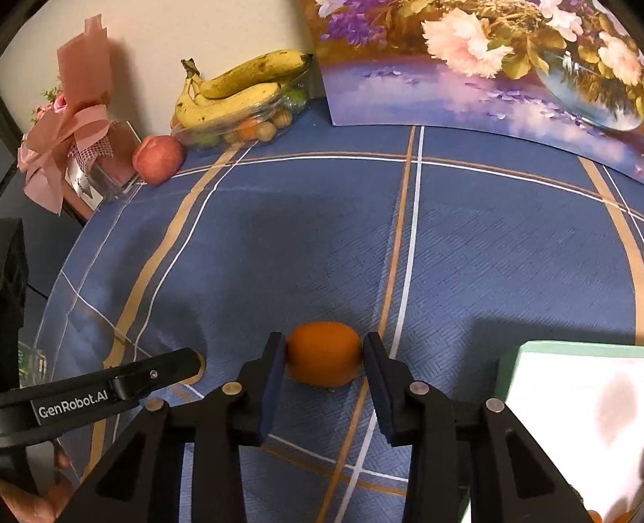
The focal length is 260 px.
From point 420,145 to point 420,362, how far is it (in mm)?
189

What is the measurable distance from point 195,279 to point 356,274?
0.13m

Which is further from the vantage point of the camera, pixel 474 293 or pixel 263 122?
pixel 263 122

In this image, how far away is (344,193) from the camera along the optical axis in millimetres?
200

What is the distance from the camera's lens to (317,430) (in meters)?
0.12

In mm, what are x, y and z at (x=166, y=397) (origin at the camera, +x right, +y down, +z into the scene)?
(-116, 99, 148)

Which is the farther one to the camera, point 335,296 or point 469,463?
point 335,296

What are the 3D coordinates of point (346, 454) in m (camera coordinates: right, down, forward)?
(0.013, 0.100, 0.107)

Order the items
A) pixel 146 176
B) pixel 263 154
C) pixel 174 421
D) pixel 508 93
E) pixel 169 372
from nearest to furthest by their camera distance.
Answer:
pixel 174 421 < pixel 169 372 < pixel 508 93 < pixel 263 154 < pixel 146 176

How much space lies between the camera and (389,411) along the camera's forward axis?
0.217 ft

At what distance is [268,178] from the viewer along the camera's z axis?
242 mm

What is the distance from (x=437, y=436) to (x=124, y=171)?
1.775 feet

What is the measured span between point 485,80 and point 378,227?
19.3 cm

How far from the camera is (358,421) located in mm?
116

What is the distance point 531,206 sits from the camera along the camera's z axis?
147 mm

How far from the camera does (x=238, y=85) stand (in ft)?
0.86

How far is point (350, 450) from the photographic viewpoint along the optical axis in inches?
4.27
